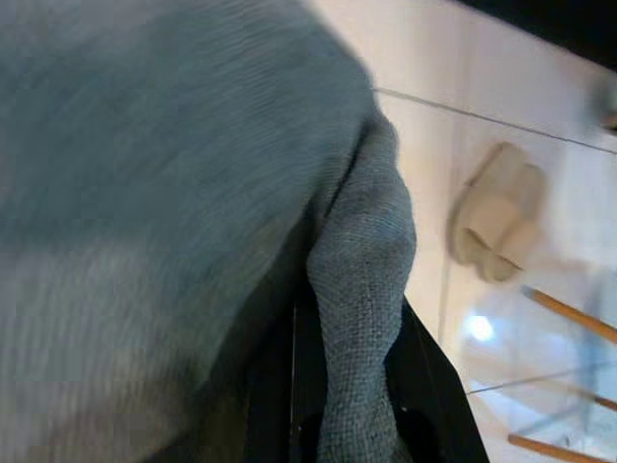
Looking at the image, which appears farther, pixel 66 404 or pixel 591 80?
pixel 591 80

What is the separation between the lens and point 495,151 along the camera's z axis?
0.839m

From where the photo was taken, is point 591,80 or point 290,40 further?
point 591,80

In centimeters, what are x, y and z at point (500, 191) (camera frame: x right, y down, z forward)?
(39.1, -8.0, 83.1)

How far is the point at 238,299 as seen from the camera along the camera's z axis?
3.14 inches

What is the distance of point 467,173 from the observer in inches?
31.96

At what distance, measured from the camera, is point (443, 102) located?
30.68 inches

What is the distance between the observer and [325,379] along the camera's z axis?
6.5cm

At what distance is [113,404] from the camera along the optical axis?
6.8 cm

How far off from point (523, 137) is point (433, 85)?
259 millimetres

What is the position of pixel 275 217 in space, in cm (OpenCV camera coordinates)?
(-0.7, -0.3, 8.4)

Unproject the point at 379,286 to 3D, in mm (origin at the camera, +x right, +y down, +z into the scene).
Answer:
(12, 9, 69)

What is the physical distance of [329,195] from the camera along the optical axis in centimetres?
8.8

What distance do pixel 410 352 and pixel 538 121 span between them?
98.7 cm

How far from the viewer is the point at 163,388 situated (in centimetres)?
7.1

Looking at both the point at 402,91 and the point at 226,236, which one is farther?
the point at 402,91

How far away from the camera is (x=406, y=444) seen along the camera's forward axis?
0.208 feet
